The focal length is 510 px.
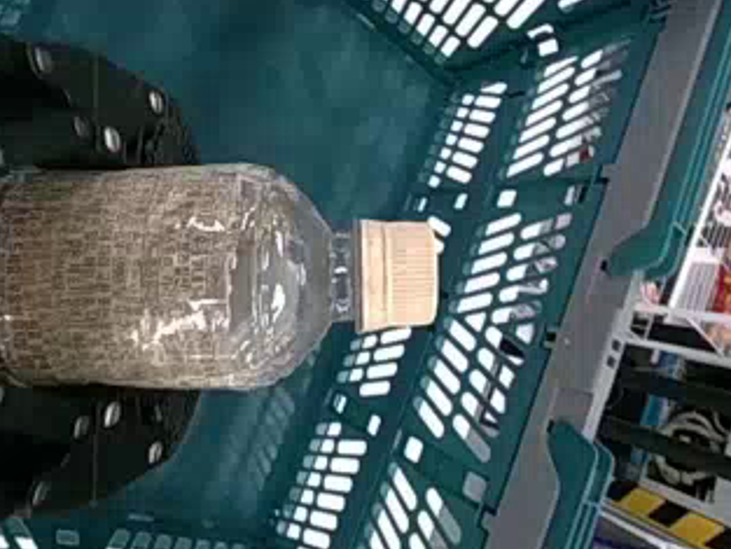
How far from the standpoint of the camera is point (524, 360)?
26.7 centimetres

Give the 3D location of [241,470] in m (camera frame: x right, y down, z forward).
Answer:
(-0.094, 0.150, 0.391)

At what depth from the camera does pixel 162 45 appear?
13.29 inches

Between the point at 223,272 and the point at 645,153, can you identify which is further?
the point at 645,153

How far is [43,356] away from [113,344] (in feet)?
0.07

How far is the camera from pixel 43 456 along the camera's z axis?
0.13m

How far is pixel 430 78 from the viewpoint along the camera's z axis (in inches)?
17.36

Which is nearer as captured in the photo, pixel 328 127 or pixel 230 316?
pixel 230 316

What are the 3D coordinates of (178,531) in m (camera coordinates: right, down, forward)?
(-0.130, 0.179, 0.357)

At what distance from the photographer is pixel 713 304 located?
1045 millimetres

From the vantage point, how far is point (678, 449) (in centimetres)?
129.9

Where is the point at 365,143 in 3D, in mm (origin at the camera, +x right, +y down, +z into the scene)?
(0, -107, 416)

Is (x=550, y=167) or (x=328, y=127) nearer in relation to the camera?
(x=550, y=167)

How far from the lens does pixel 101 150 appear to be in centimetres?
14.4

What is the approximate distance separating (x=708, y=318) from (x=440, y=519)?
0.89 meters

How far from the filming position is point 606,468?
22.0 centimetres

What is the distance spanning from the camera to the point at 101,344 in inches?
5.25

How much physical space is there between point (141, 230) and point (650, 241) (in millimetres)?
217

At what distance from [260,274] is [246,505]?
0.33 meters

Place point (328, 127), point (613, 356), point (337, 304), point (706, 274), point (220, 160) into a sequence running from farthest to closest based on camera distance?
point (706, 274)
point (328, 127)
point (220, 160)
point (613, 356)
point (337, 304)

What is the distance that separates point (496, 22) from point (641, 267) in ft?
0.81

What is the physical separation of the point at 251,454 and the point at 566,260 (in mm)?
275

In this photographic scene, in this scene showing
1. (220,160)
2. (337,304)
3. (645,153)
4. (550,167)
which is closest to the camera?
(337,304)
